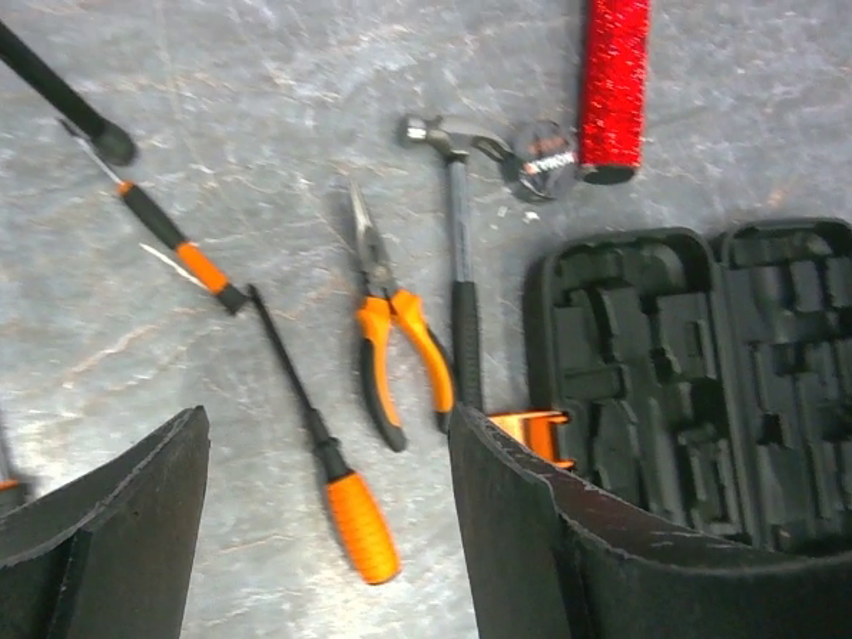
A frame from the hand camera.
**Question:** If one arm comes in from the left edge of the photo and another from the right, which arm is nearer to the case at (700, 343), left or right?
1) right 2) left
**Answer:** 1

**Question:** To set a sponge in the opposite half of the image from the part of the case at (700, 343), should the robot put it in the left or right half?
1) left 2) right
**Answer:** 1

